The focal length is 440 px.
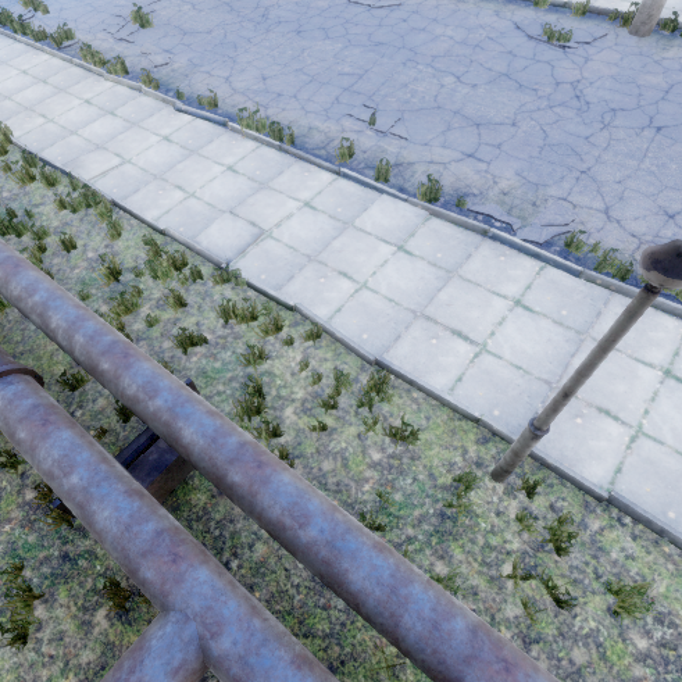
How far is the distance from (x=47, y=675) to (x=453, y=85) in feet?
40.4

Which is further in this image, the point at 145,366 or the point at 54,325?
the point at 54,325

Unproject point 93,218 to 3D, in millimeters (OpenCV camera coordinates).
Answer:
(-4632, -2261, 8115)

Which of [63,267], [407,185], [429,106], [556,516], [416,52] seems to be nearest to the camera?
[556,516]

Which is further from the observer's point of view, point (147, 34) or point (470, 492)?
point (147, 34)

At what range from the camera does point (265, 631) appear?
3.20 m

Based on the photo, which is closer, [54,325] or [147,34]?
[54,325]

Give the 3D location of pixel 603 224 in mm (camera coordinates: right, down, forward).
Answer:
(4198, -1847, 7684)

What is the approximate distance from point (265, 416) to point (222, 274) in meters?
2.63

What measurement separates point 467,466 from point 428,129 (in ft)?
23.4

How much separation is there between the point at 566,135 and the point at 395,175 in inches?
137

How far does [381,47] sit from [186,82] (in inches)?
194

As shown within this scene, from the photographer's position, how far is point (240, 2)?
1403cm

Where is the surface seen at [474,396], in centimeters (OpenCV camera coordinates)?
(168, 73, 580)

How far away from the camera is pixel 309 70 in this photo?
11245 mm

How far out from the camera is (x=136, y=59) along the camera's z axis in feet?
39.5

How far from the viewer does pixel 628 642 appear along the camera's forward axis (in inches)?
166

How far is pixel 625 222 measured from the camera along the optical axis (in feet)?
25.2

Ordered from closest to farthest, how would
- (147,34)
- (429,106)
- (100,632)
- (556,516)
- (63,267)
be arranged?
(100,632) < (556,516) < (63,267) < (429,106) < (147,34)

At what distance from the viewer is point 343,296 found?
6856 millimetres

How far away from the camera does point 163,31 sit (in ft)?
42.7

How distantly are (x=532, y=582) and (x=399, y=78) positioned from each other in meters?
10.6

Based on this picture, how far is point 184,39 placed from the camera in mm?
12617
